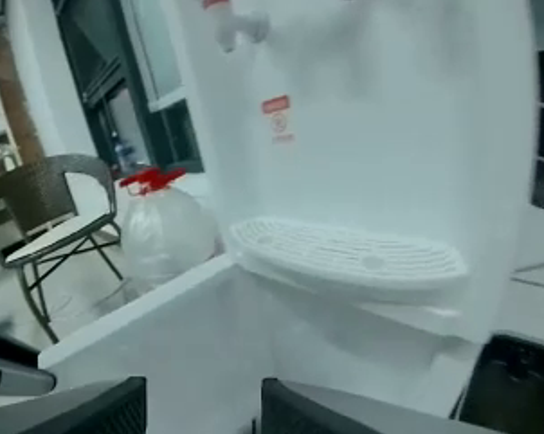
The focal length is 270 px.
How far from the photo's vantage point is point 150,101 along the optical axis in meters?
1.345

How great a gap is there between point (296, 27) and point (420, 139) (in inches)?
5.44

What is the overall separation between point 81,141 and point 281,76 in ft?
7.254

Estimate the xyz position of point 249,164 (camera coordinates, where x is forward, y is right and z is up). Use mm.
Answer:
(312, -25, 60)

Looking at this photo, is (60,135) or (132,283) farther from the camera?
(60,135)

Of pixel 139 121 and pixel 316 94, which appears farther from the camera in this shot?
pixel 139 121

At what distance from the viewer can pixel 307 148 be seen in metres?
0.264

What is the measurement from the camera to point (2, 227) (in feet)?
6.112

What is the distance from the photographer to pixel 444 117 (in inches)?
7.12

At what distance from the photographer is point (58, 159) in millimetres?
896

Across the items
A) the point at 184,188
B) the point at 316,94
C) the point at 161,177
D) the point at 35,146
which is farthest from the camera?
the point at 35,146

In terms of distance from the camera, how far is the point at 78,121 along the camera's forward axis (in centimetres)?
176.2

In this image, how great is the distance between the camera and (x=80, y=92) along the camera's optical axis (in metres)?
1.738

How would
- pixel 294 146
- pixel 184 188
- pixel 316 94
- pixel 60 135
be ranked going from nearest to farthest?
pixel 316 94 < pixel 294 146 < pixel 184 188 < pixel 60 135

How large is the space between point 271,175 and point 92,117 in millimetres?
2217

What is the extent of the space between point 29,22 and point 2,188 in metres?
1.727

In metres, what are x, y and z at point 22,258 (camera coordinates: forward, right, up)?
(0.555, -0.690, -0.103)

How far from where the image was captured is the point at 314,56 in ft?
0.733

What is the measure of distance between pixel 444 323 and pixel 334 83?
20.8cm

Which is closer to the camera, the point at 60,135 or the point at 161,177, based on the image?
the point at 161,177

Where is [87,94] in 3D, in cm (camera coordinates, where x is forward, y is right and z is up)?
(169.7, -135.2, 98.4)

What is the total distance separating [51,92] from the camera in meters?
1.570

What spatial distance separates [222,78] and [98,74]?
1.957 m
